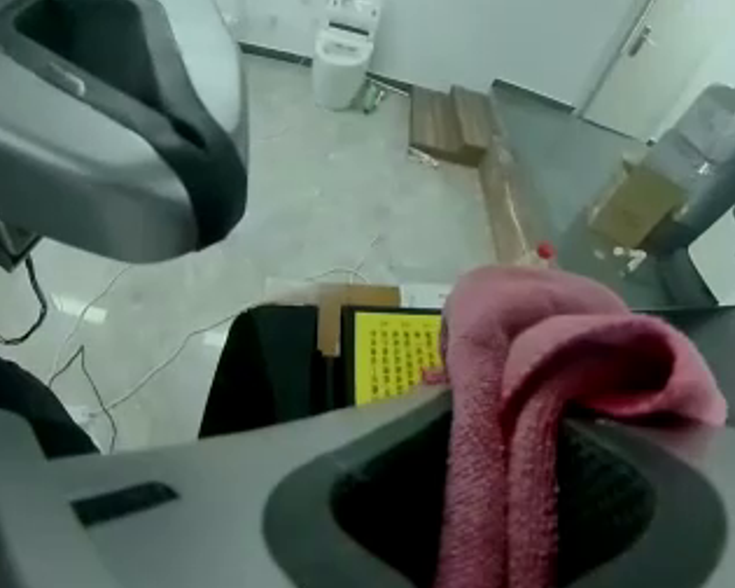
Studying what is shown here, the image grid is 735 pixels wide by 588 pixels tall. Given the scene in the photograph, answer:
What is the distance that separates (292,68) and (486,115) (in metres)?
1.812

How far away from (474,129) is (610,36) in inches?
66.38

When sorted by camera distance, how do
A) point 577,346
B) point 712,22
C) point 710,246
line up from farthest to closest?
point 712,22, point 710,246, point 577,346

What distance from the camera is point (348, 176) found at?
2261mm

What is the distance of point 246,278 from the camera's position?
1.801 metres

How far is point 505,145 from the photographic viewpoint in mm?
2208

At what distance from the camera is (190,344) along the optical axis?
5.232 feet

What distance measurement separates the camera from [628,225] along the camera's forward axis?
1606 mm

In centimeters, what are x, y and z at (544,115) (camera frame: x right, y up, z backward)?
(156.1, 163.3, -263.9)

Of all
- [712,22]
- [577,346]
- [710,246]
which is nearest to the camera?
[577,346]

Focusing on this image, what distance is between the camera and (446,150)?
2360 mm

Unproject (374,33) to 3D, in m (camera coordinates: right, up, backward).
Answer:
(-0.075, 1.997, -2.335)

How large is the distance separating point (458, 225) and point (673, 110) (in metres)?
3.066

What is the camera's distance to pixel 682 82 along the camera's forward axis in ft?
7.092

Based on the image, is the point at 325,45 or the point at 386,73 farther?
the point at 386,73

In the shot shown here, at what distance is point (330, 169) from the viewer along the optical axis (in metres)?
2.271

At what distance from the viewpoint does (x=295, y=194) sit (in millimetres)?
2130

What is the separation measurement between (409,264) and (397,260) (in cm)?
7.1

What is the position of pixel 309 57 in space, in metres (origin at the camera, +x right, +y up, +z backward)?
(-0.646, 2.030, -2.782)

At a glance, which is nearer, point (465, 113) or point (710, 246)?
point (710, 246)

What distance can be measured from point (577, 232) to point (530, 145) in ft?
3.071

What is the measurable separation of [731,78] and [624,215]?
9.672 ft
